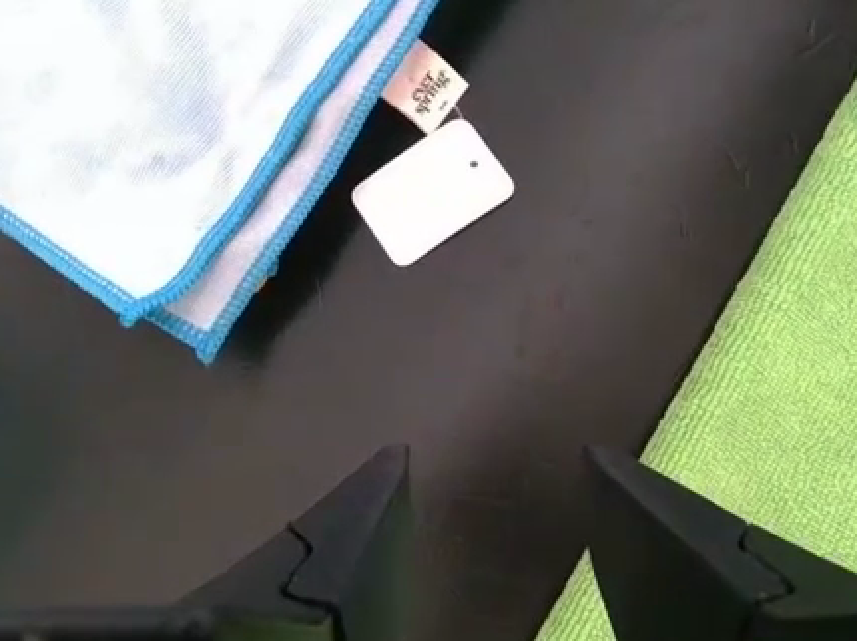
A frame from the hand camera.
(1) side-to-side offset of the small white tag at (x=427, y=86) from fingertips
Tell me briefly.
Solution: 0.015 m left or so.
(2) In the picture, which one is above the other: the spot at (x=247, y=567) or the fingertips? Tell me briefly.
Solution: In the picture, the fingertips are above the spot at (x=247, y=567).
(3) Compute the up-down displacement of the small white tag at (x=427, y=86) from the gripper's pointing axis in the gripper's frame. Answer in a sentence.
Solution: The small white tag at (x=427, y=86) is 0.071 m up.
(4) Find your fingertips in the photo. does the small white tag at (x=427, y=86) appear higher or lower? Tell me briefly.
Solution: The small white tag at (x=427, y=86) is higher in the photo.
